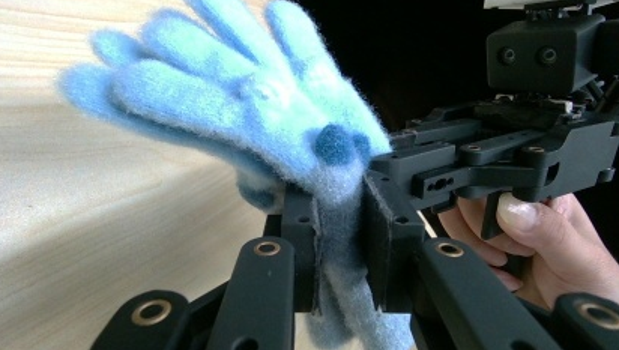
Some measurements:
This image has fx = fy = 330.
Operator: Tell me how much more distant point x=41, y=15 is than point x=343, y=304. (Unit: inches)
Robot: 3.9 in
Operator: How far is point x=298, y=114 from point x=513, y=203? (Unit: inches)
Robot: 4.4 in
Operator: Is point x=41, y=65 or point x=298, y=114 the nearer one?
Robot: point x=298, y=114
